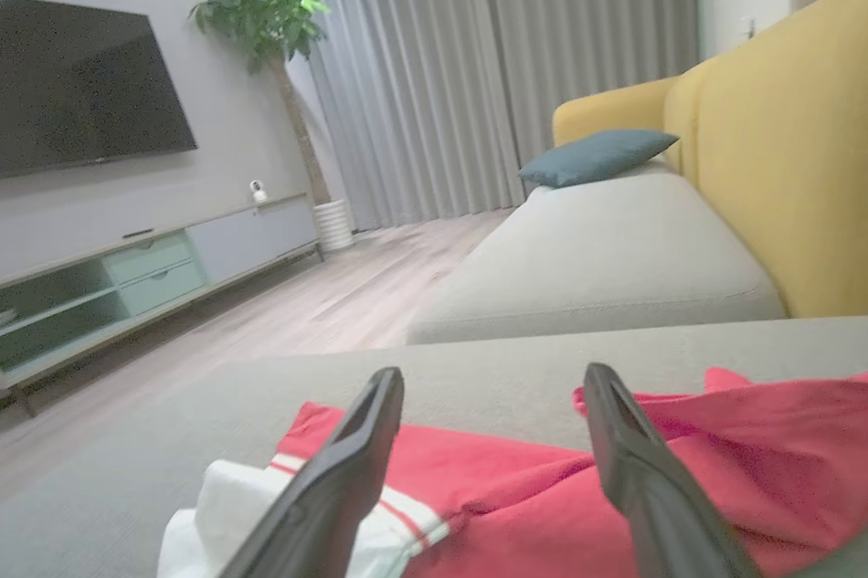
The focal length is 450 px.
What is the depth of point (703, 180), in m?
1.296
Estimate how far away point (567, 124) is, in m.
2.731
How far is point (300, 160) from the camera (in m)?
3.562
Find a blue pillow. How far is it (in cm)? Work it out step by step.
Pixel: (607, 153)
Opposite edges: (530, 181), (663, 133)
Size in pixels = √((663 − 530)² + (181 − 133)²) = 141 px
Actual size ≈ 51.4 cm
Depth = focal length × actual size / size in pixels = 450 × 51.4 / 141 = 164.0 cm
